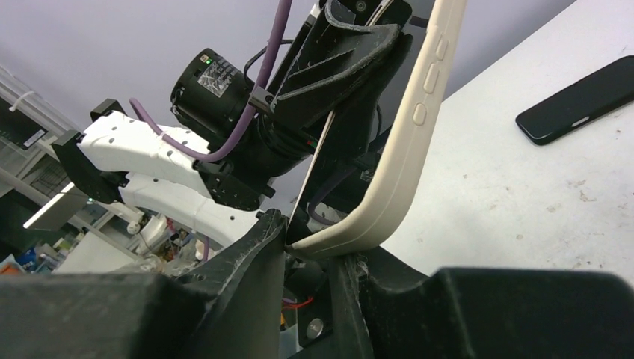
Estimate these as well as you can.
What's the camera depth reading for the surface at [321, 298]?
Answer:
19.7 inches.
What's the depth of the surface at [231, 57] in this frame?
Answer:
24.7 inches.
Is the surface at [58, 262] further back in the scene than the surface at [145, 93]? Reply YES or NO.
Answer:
YES.
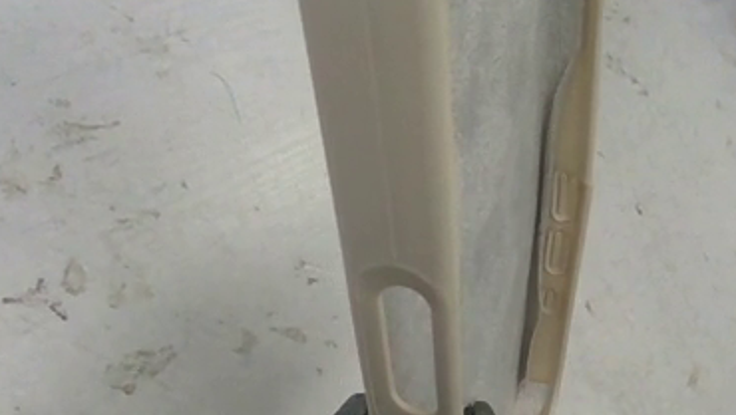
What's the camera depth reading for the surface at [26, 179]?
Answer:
10.4 inches.
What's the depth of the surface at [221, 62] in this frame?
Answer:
12.2 inches.
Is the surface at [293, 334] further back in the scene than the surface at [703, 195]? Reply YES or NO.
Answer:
NO.
